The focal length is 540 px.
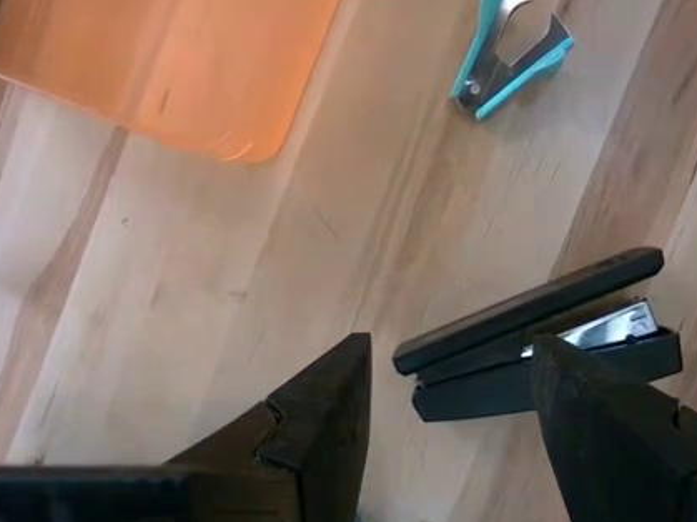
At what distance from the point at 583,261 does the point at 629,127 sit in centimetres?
6.7

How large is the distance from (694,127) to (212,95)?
234mm

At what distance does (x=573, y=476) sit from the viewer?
83 millimetres

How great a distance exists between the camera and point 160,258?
286 mm

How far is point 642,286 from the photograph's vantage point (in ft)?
0.775

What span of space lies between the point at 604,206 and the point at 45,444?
30.8 centimetres

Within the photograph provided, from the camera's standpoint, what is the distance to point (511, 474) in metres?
0.246

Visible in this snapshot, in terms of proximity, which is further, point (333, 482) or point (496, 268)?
point (496, 268)

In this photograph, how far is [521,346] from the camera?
0.222m

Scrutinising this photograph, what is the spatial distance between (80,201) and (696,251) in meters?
0.306

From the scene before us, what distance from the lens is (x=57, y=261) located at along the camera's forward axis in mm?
297

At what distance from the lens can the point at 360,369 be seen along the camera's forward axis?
0.089 m

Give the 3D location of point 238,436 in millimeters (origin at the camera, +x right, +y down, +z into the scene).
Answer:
(-13, 21, 67)

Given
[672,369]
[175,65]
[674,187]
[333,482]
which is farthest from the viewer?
[175,65]

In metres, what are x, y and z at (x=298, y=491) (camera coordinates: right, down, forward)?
(-0.005, 0.025, 0.057)

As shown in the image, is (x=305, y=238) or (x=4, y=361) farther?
(x=4, y=361)

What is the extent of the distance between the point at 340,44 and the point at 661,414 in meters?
0.245

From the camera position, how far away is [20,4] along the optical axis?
11.97 inches

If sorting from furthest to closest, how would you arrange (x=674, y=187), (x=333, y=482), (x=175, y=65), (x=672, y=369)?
(x=175, y=65) → (x=674, y=187) → (x=672, y=369) → (x=333, y=482)

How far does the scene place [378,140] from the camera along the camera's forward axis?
265 millimetres

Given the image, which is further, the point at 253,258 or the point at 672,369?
the point at 253,258

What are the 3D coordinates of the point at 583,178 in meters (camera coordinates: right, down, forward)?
(0.110, -0.039, 0.244)

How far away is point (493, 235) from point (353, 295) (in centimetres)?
7.3
